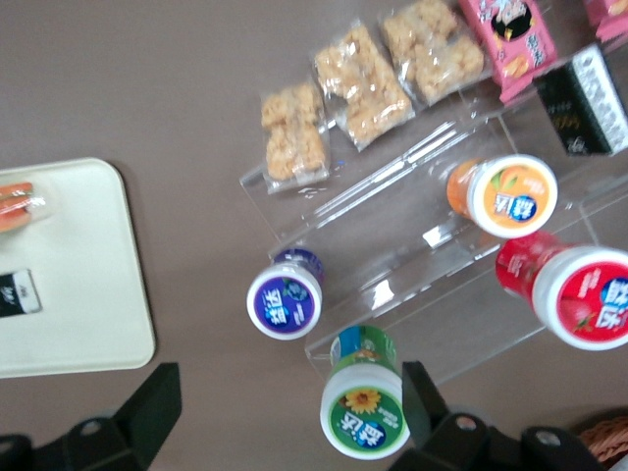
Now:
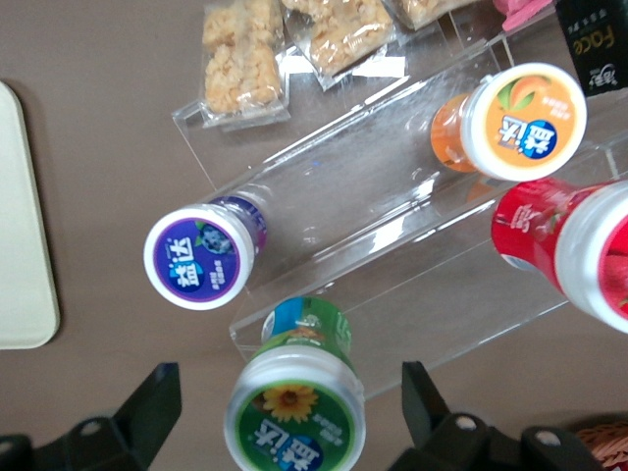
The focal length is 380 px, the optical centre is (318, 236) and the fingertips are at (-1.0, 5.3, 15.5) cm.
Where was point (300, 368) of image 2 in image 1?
[366, 378]
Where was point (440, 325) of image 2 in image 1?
[462, 341]
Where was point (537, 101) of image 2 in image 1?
[519, 183]
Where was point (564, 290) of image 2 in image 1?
[540, 320]
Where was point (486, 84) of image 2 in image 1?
[482, 171]
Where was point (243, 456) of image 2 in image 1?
[334, 437]
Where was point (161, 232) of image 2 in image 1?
[259, 287]
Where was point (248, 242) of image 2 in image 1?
[318, 289]
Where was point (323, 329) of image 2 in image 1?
[377, 350]
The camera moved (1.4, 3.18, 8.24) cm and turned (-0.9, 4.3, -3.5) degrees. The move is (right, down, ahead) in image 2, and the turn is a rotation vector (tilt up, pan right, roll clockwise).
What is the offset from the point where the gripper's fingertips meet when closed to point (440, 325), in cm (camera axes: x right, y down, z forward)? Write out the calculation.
Match in image 1: (462, 341)
Lens distortion: small, but there's too little parallax to triangulate reliably
Depth ~ 23.9 cm
Right of the camera = (x - centre x) * depth / focal length = (440 - 318) * 23.9 / 380 = 7.7 cm
Down from the camera = (y - centre y) * depth / focal length = (325 - 236) * 23.9 / 380 = 5.6 cm
From the fingertips = (right, down, depth) - fingertips = (7.7, 5.6, 23.9) - (-1.0, 5.3, 15.5) = (8.7, 0.3, 8.4) cm
Is that point where the fingertips would close? no
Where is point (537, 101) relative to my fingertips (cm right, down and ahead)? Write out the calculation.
Match in image 1: (519, 183)
Lens distortion: small
Corrected for the turn = (519, 183) rotated by (0.9, -4.3, 3.5) degrees = (487, 190)
Parallax in y = 190 - 101 = 89 px
Pixels from centre = 190 - 236 = -46 px
Depth = (focal length * move down - pixels from centre * move ahead) / parallax = (380 * 3.18 - (-46) * 8.24) / 89 = (1208.4 - (-379.04)) / 89 = 1587.44 / 89 = 17.8 cm
Right of the camera ~ 10.4 cm
Down from the camera ~ -6.4 cm
From the fingertips = (right, down, depth) - fingertips = (10.4, -6.4, 17.8) - (-1.0, 5.3, 15.5) = (11.4, -11.7, 2.3) cm
Is that point where the fingertips would close? no
